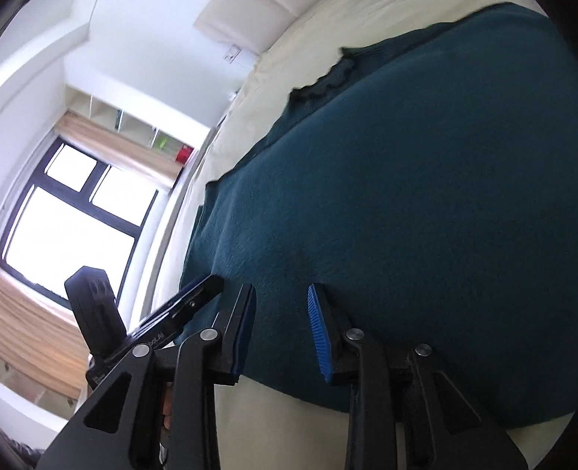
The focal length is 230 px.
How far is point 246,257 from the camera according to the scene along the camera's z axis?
17.3 cm

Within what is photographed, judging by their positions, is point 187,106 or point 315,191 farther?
point 187,106

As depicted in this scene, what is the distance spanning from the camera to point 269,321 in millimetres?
133

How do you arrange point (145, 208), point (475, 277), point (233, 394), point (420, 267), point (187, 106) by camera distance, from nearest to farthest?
point (475, 277)
point (420, 267)
point (233, 394)
point (187, 106)
point (145, 208)

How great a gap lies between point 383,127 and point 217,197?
9.45 inches

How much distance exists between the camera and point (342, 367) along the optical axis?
0.064 m

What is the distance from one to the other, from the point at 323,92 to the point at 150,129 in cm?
223.9

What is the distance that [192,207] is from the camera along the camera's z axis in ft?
1.357

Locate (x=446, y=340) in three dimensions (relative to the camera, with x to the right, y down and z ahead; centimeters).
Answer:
(6.0, 4.0, 6.5)

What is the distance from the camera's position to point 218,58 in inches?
51.60

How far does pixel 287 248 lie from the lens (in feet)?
0.472

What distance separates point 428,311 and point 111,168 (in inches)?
102.30

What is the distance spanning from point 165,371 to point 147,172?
2.331 m

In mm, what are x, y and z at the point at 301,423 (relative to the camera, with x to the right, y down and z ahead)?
(8, 98, 90)

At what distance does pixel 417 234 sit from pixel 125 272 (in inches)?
92.36

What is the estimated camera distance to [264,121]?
0.283 metres

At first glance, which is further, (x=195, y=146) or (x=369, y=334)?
(x=195, y=146)

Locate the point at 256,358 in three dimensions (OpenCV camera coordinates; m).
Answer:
(-0.020, 0.078, 0.130)

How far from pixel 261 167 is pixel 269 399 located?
0.193m

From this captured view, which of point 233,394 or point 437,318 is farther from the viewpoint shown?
point 233,394

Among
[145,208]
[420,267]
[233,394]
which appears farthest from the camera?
[145,208]

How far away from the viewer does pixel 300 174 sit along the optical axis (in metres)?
0.161

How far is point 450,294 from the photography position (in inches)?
2.79
